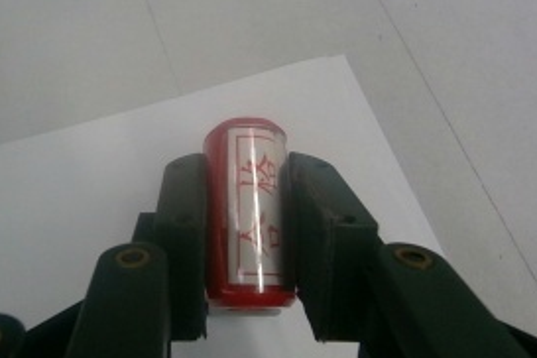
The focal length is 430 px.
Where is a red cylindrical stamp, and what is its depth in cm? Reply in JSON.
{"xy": [246, 274], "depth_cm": 8.9}
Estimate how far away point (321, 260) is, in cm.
7.8
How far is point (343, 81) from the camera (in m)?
0.160
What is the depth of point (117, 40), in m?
0.161
